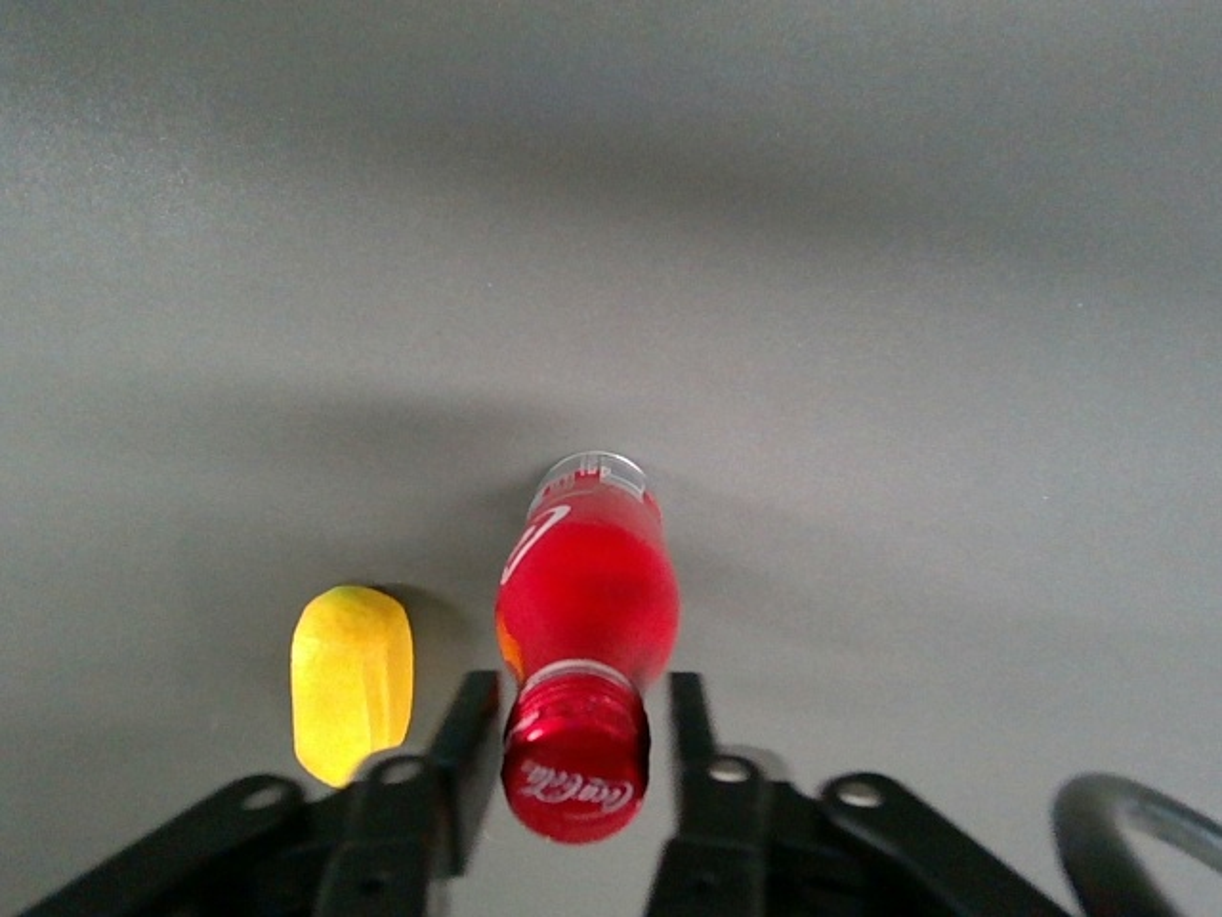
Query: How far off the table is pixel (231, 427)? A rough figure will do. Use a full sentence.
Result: Measured up from the table, pixel (231, 427) is at 0cm.
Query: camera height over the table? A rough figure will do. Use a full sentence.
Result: The lens's height over the table is 29cm.
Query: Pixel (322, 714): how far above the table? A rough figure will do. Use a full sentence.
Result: Relative to the table, the height of pixel (322, 714) is 4cm.
